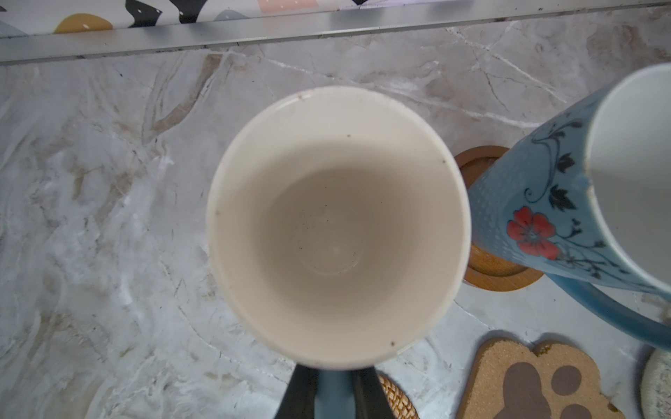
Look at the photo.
Q: Would you say the surface at [370, 133] or the surface at [93, 331] is farther from the camera?
A: the surface at [93, 331]
Q: What's the distance to the surface at [80, 82] from the camera position?
A: 19 centimetres
Q: Would you say the surface at [188, 166] sits under 9 centimetres away from the camera? Answer yes or no.
A: no
